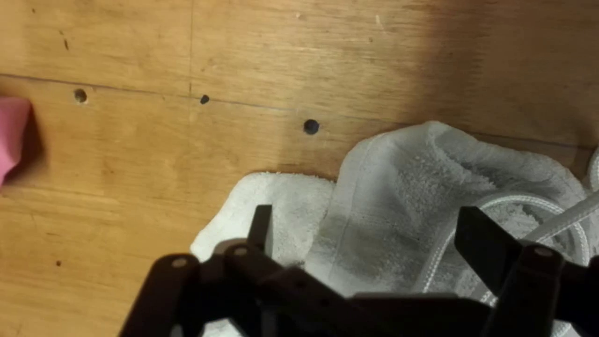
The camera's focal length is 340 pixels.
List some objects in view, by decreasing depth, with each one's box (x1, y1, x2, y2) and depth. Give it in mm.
1. pink cloth: [0, 97, 31, 185]; 228 mm
2. white towel: [192, 122, 586, 296]; 183 mm

